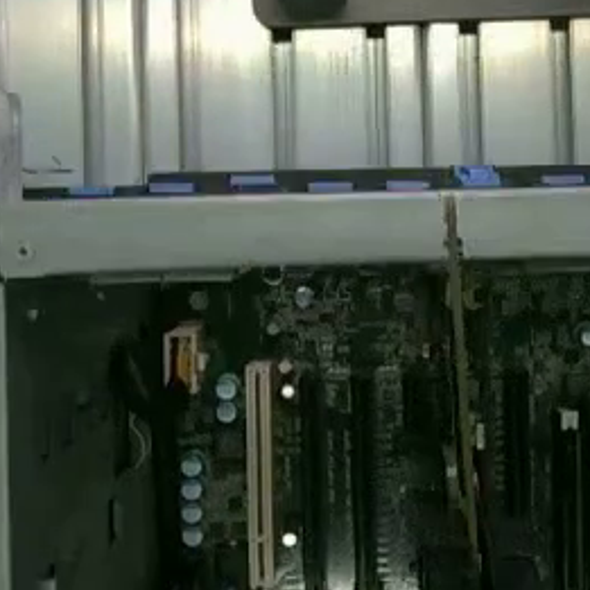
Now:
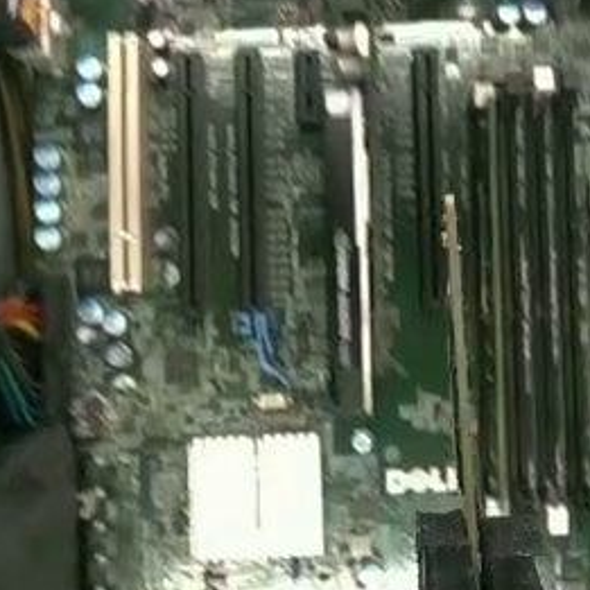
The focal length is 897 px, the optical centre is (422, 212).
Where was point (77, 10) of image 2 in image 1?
[212, 331]
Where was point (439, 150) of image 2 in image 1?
[527, 449]
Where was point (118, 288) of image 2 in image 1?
[255, 583]
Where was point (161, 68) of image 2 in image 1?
[289, 391]
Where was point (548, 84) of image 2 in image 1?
out of view
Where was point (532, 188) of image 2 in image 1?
out of view
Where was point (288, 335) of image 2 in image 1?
out of view
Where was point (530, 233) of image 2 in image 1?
out of view
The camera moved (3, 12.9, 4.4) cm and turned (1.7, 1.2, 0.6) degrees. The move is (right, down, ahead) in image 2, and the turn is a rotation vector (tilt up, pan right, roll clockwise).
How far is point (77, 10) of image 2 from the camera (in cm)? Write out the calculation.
In image 1: (212, 331)
Lens distortion: small
With the camera's turn undone = (212, 331) rotated by (-1.7, -1.2, -0.6) degrees = (193, 361)
Parallax in y = 361 - 10 = 351 px
Pixels from centre = 361 - 212 = 149 px
Depth = (focal length × move down - pixels from centre × move ahead) / parallax = (897 × 12.9 - 149 × 4.4) / 351 = (11571.3 - 655.6) / 351 = 10915.7 / 351 = 31.1 cm
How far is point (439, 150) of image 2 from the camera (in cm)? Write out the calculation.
In image 1: (527, 449)
Lens distortion: small
With the camera's turn undone = (527, 449) rotated by (-1.7, -1.2, -0.6) degrees = (511, 476)
Parallax in y = 476 - 150 = 326 px
Pixels from centre = 476 - 212 = 264 px
Depth = (focal length × move down - pixels from centre × move ahead) / parallax = (897 × 12.9 - 264 × 4.4) / 326 = (11571.3 - 1161.6) / 326 = 10409.7 / 326 = 31.9 cm
